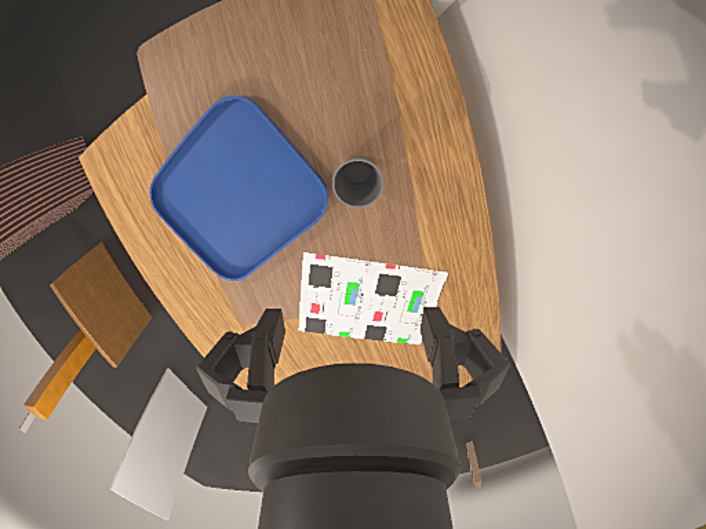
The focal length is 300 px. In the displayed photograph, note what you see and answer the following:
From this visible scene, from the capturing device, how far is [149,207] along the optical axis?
0.538m

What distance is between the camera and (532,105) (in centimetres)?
32.8

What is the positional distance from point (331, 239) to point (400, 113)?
0.262 meters

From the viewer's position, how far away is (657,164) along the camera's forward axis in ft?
0.499

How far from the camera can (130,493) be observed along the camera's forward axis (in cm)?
131.4

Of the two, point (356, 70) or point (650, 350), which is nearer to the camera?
point (650, 350)

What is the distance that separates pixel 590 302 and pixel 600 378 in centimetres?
12.0

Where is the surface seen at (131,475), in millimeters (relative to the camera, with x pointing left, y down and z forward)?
(1635, 1564, 1413)

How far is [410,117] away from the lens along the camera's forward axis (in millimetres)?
456

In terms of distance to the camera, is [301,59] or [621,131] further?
[301,59]

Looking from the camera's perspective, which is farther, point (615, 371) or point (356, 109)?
point (356, 109)

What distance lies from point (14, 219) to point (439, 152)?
1794mm

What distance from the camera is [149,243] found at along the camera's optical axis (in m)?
0.582

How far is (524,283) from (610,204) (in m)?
0.391

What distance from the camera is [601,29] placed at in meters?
0.140

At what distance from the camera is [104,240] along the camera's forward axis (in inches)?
63.92

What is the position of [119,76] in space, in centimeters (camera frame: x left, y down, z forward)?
(130.8, -105.3, 109.7)
